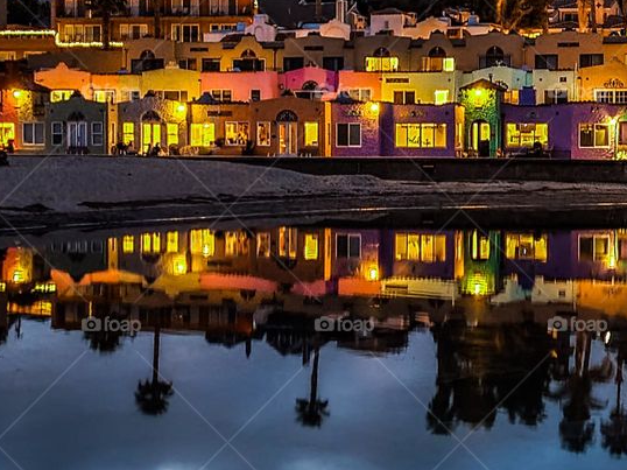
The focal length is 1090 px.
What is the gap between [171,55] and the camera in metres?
69.8

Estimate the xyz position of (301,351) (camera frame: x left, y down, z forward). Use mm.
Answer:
(204, 1949, 18390)

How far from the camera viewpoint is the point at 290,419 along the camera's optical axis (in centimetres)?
1453

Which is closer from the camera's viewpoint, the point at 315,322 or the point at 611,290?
the point at 315,322

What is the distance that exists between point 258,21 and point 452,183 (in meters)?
27.0

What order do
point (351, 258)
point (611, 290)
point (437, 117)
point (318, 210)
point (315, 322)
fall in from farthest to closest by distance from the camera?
point (437, 117), point (318, 210), point (351, 258), point (611, 290), point (315, 322)

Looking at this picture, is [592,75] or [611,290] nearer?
[611,290]

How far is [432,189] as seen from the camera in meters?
49.2

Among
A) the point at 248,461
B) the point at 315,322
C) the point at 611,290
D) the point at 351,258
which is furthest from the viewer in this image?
the point at 351,258

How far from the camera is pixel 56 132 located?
61642 millimetres

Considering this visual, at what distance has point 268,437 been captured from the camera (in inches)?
542

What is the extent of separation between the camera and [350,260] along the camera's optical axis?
97.8 ft

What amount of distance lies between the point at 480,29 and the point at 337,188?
27.8 meters

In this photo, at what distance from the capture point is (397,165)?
53.5 m

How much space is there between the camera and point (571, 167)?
174 ft

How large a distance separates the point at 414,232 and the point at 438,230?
1177 mm

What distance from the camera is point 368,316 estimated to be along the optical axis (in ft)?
70.9

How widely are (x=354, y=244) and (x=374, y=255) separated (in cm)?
269

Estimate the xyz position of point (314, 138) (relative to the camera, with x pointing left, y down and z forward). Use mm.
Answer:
(-33, -5388, 60246)

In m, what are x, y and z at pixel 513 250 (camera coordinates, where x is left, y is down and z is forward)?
(-5.94, 0.45, 32.31)

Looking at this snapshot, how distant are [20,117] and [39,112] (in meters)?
1.06

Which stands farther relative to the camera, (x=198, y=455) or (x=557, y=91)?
(x=557, y=91)

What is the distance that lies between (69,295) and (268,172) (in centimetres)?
2753
